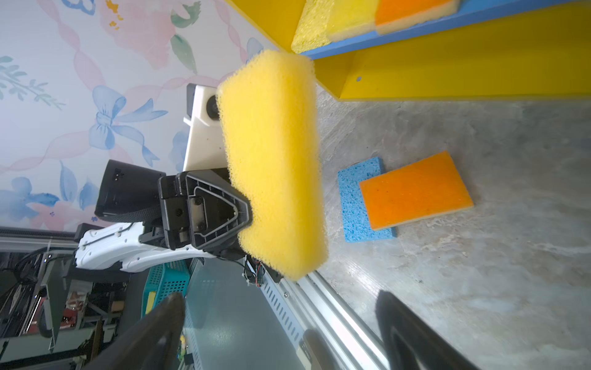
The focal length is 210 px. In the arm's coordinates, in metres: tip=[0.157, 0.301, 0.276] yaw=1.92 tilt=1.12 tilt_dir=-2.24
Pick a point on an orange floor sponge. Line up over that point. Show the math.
Orange floor sponge: pixel (416, 189)
Spot straight below the gripper: (432, 287)
Offset right in the image ~ 0.017 m, after correcting for the viewing angle (in raw pixels, the point is left of the landing spot)
Offset up in the image ~ 0.112 m
Image right, in the arm's axes = (cos(yaw), sin(yaw)) = (cos(1.92), sin(1.92)) = (-0.342, 0.940)
Image up, in the arm's axes = (-sin(yaw), cos(yaw)) = (-0.940, -0.342)
Move = offset right * image right + offset up * image up = 0.017 * (-0.342, 0.940) + 0.112 * (-0.940, -0.342) = (-0.111, -0.022) m
Goal = tip + move = (0.157, 0.301) + (-0.111, -0.022) = (0.046, 0.279) m
Length of the move = sqrt((-0.111)**2 + (-0.022)**2) = 0.113 m
Lined up to begin with (within 0.02 m)? 0.113 >= 0.02, so no
